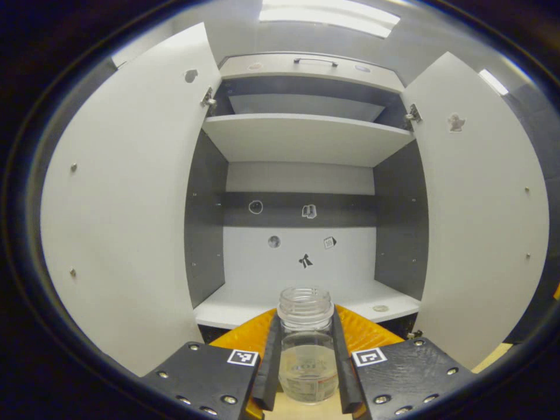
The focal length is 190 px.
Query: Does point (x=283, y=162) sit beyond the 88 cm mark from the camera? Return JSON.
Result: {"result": false}
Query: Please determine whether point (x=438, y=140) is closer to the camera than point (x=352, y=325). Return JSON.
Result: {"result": false}
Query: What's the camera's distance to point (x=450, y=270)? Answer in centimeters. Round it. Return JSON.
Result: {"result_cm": 22}
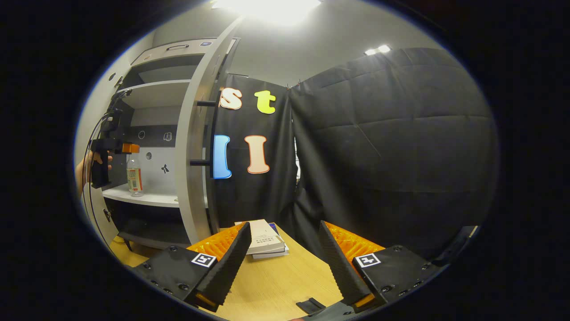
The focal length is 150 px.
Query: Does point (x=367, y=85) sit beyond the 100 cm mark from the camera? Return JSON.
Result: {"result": false}
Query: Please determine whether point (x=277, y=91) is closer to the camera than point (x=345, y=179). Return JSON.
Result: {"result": false}
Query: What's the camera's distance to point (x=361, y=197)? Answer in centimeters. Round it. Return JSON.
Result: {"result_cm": 71}
